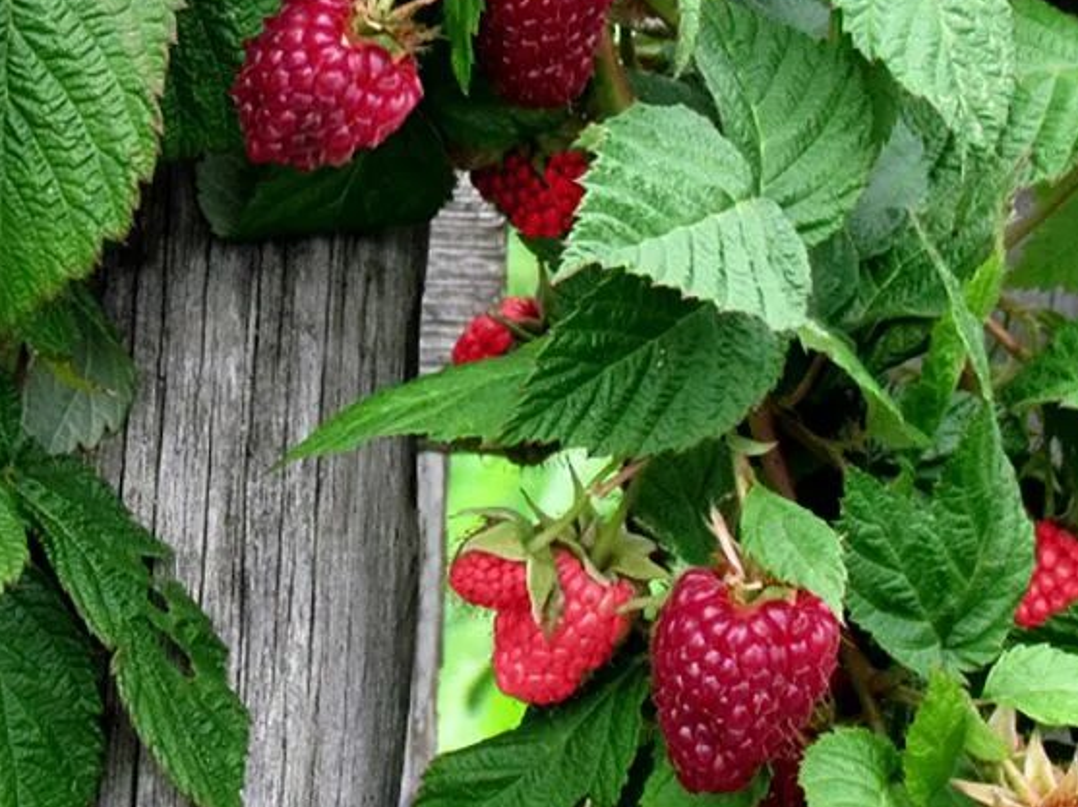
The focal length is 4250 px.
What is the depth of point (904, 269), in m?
0.50
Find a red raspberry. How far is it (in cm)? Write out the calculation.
Location: (738, 678)
Edge pixels: (695, 788), (771, 595)
Size in pixels = √((771 − 695)² + (788 − 595)²) = 207 px
Actual size ≈ 2.3 cm
Distance = focal length × actual size / size in pixels = 4250 × 2.3 / 207 = 47.2 cm
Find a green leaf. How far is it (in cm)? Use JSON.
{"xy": [144, 635], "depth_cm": 50.9}
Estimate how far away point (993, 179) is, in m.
0.51
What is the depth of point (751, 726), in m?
0.47
